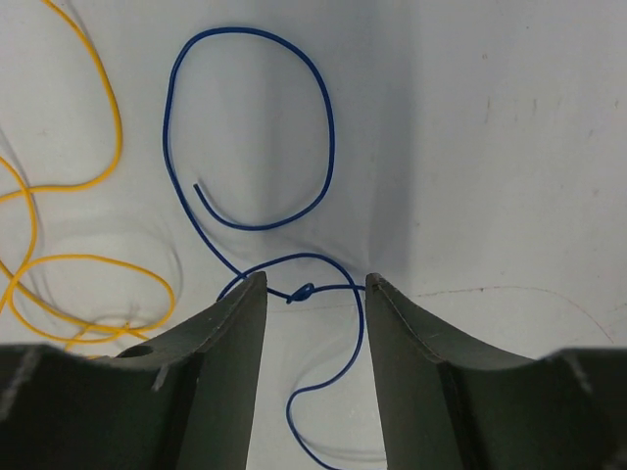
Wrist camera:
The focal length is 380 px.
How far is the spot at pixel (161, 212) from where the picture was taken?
0.167m

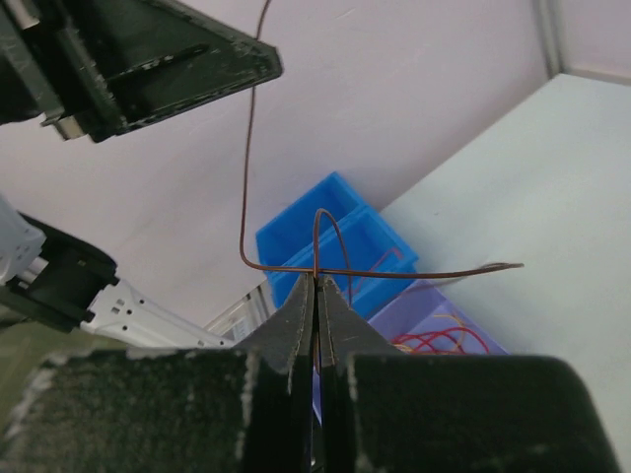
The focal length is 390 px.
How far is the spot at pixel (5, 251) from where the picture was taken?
0.360m

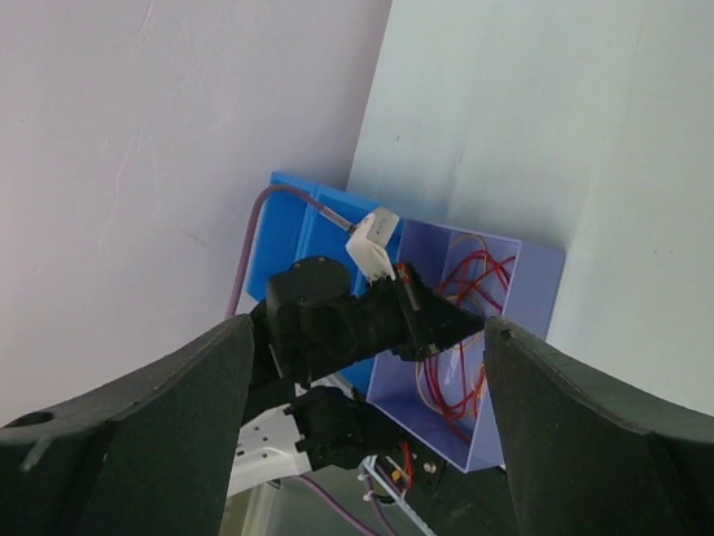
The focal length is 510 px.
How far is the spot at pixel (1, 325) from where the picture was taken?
0.676m

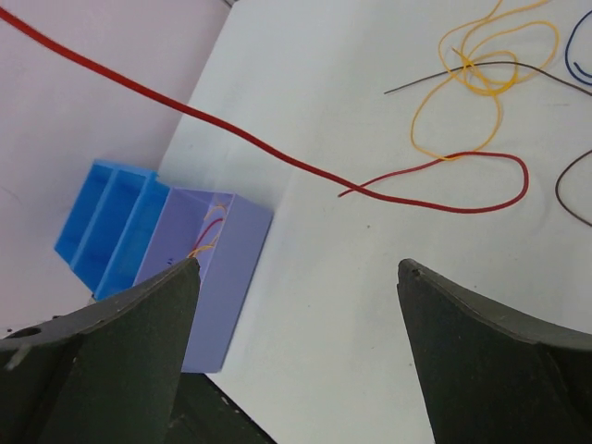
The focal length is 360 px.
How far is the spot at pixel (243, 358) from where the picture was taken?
0.447m

